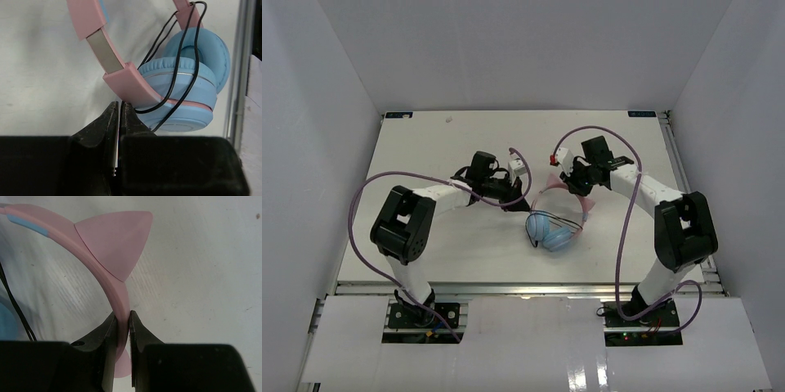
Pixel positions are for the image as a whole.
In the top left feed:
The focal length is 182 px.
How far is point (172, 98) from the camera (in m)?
0.14
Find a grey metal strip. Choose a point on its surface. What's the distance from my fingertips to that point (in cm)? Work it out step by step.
Where the fingertips would meet: at (121, 107), depth ≈ 14.9 cm
Grey metal strip: at (104, 50), depth ≈ 12.2 cm
Ahead = object depth - fingertip depth = 12.2 - 14.9 = -2.7 cm
Right of the fingertips ≈ -1.1 cm
Down from the fingertips ≈ -4.1 cm
Distance = √(ahead² + right² + down²) = √((-2.7)² + (-1.1)² + (-4.1)²) = 5.0 cm
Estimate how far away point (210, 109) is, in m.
0.15
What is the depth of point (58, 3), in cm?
20.5
